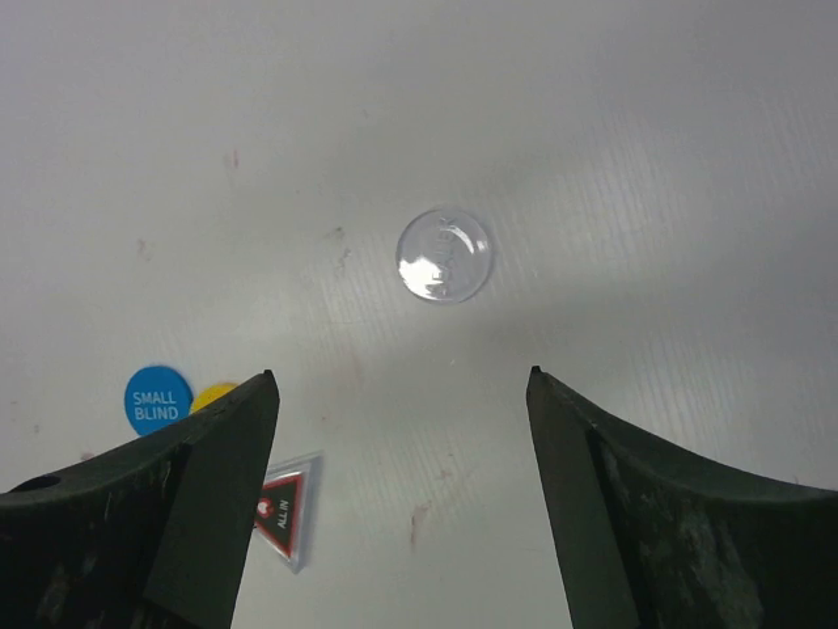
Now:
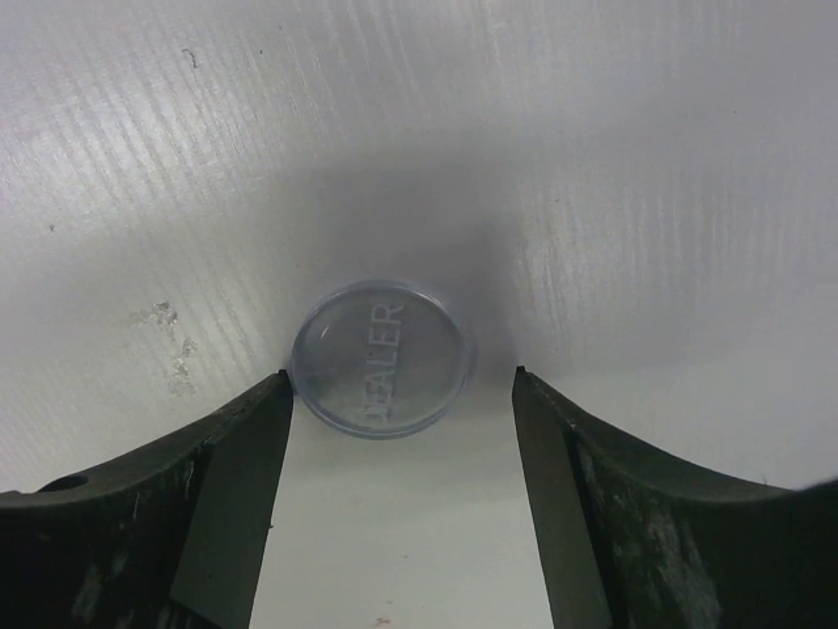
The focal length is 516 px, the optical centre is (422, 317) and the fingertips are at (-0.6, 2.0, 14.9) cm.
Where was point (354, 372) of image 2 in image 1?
[427, 258]
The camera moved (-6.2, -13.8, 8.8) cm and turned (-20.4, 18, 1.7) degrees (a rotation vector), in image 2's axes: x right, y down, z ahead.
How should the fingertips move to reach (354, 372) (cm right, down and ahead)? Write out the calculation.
Match in image 1: (427, 258)
Lens distortion: small
Corrected for the turn = (427, 258) rotated by (20.4, -18, -1.7) degrees = (243, 47)
Parallax in y = 47 - 372 = -325 px
Pixels from centre = 47 - 317 = -270 px
Depth = (focal length * move down - pixels from centre * move ahead) / parallax = (516 * (-13.8) - (-270) * 8.8) / (-325) = (-7120.8 - (-2376)) / (-325) = -4744.8 / (-325) = 14.6 cm
Right of the camera = (x - centre x) * depth / focal length = (354 - 422) * 14.6 / 516 = -1.9 cm
Down from the camera = (y - centre y) * depth / focal length = (372 - 317) * 14.6 / 516 = 1.6 cm
From the fingertips = (right, down, depth) - fingertips = (-1.9, 1.6, 14.6) - (-0.6, 2.0, 14.9) = (-1.3, -0.4, -0.3) cm
Between the fingers? yes
